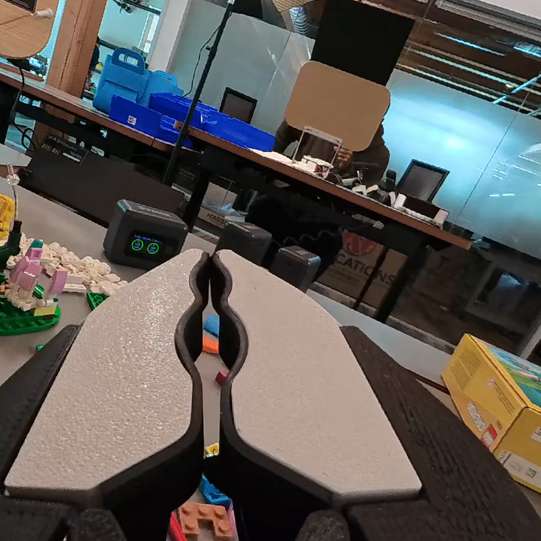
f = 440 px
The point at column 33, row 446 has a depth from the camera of 2.6 inches.
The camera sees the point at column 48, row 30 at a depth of 21.0 inches.
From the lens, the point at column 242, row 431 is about 2.8 inches away.
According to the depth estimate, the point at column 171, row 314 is 3.8 inches from the camera.
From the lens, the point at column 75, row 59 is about 106.5 inches away.
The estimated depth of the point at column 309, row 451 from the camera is 2.8 inches.
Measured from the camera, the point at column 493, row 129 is 145.9 inches away.
